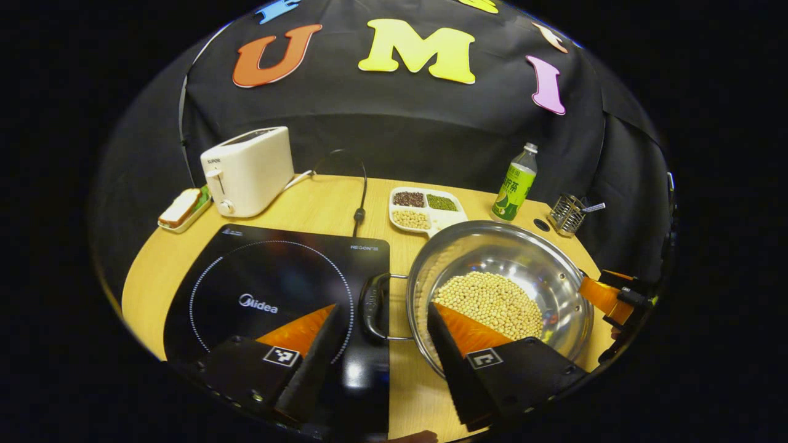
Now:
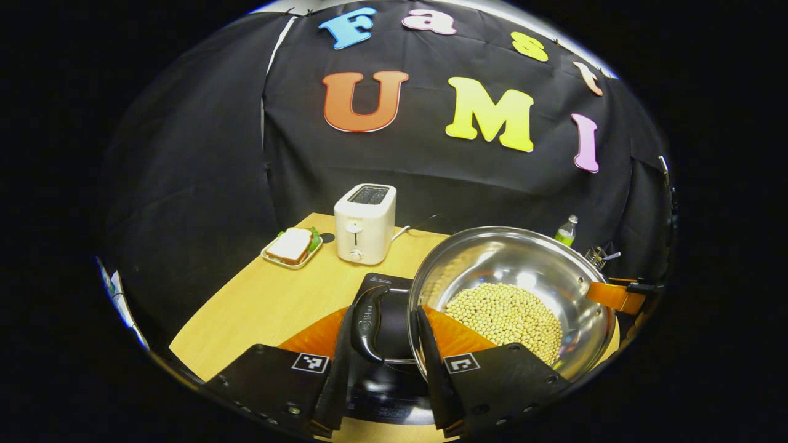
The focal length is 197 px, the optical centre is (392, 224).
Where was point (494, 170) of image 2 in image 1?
[423, 104]
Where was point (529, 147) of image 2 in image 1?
[470, 79]
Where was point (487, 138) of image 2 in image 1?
[412, 69]
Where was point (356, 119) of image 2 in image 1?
[262, 73]
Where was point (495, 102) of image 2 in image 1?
[423, 37]
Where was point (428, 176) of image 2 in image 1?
[338, 116]
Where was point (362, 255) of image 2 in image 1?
[233, 206]
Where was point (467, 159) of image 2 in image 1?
[389, 93]
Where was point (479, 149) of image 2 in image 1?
[405, 83]
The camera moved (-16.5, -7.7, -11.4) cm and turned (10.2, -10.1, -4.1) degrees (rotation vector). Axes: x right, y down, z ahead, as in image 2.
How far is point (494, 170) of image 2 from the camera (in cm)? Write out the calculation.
In image 1: (423, 104)
Lens distortion: too large to triangulate
Depth ≈ 61.7 cm
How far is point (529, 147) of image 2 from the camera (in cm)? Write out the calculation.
In image 1: (470, 79)
Lens distortion: too large to triangulate
Depth ≈ 54.5 cm
